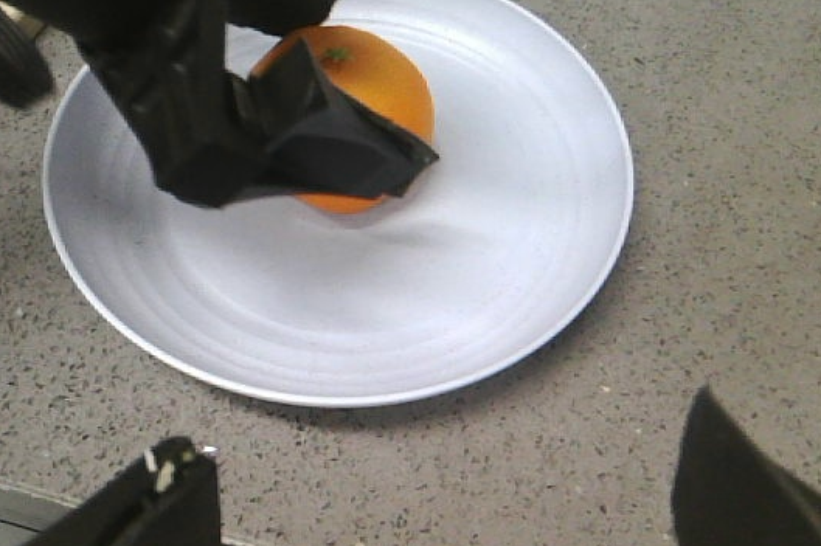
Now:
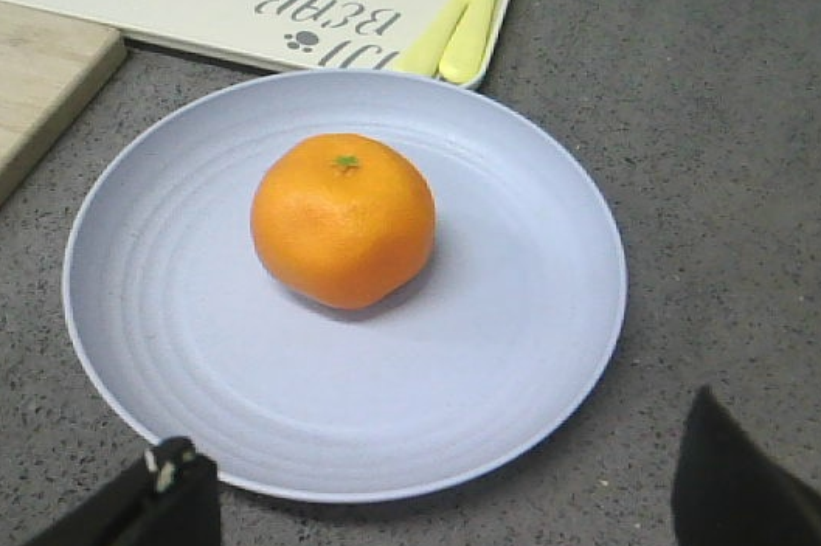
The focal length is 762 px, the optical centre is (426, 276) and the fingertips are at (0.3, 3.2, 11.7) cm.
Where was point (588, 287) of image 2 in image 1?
[594, 192]
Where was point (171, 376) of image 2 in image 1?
[161, 282]
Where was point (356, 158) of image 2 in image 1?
[348, 51]
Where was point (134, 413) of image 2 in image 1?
[123, 319]
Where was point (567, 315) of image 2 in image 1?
[570, 222]
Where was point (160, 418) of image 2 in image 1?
[150, 323]
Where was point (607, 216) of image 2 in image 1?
[615, 119]
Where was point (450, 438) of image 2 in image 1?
[449, 344]
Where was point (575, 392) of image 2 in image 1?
[576, 300]
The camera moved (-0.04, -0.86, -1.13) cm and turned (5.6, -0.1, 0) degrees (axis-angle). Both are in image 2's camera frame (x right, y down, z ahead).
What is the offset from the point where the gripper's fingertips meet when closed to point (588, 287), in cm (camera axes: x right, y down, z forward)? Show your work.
Match in image 1: (594, 192)
Lens distortion: small
Corrected for the turn = (594, 192) rotated by (-5.6, 0.1, 0) degrees = (594, 267)
Shift in y = 267 − 287 = -20 px
Pixels from centre = 267 − 276 = -9 px
Depth = (focal length × move down − pixels from centre × move ahead) / shift = (762 × (-0.86) − (-9) × (-1.13)) / (-20) = (-655.32 − 10.17) / (-20) = -665.49 / (-20) = 33.3 cm
Right of the camera = (x − centre x) × depth / focal length = (588 − 426) × 33.3 / 762 = 7.1 cm
Down from the camera = (y − centre y) × depth / focal length = (287 − 276) × 33.3 / 762 = 0.5 cm
Offset = (right, down, depth) − fingertips = (7.1, 0.5, 33.3) − (0.3, 3.2, 11.7) = (6.8, -2.7, 21.6) cm
Between the fingers? no
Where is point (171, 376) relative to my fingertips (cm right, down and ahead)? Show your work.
Match in image 1: (161, 282)
Lens distortion: small
Corrected for the turn = (161, 282) rotated by (-5.6, 0.1, 0) degrees = (161, 357)
Shift in y = 357 − 376 = -19 px
Pixels from centre = 357 − 276 = 81 px
Depth = (focal length × move down − pixels from centre × move ahead) / shift = (762 × (-0.86) − 81 × (-1.13)) / (-19) = (-655.32 − (-91.53)) / (-19) = -563.79 / (-19) = 29.7 cm
Right of the camera = (x − centre x) × depth / focal length = (171 − 426) × 29.7 / 762 = -9.9 cm
Down from the camera = (y − centre y) × depth / focal length = (376 − 276) × 29.7 / 762 = 3.9 cm
Offset = (right, down, depth) − fingertips = (-9.9, 3.9, 29.7) − (0.3, 3.2, 11.7) = (-10.2, 0.7, 18.0) cm
Between the fingers? no
